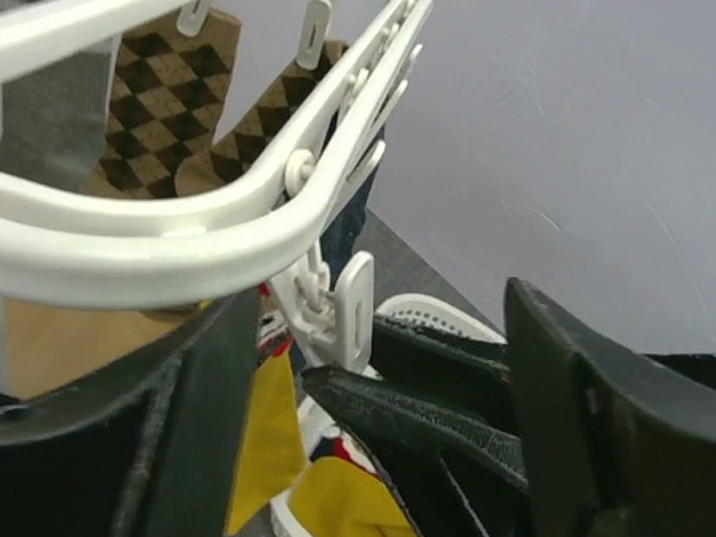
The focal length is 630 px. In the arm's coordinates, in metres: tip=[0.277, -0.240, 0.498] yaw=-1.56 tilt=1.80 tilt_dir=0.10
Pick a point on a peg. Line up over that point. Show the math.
Peg: at (350, 305)
Spot straight below the gripper: (346, 367)
Error right in the picture ≈ -0.006 m
Error up in the picture ≈ 0.002 m
Picture right, in the arm's axes = (cos(yaw), sin(yaw)) = (cos(-1.56), sin(-1.56)) = (0.011, -1.000)
Picture up, in the arm's axes = (-sin(yaw), cos(yaw)) = (1.000, 0.011)
Move = error right * picture right + error up * picture up = -0.006 * (0.011, -1.000) + 0.002 * (1.000, 0.011) = (0.002, 0.006) m
Target = tip + move = (0.277, -0.240) + (0.002, 0.006) = (0.279, -0.234) m
Distance to move = sqrt(0.002^2 + 0.006^2) = 0.006 m
Already lined up (within 0.02 m)? 0.006 < 0.02, so yes
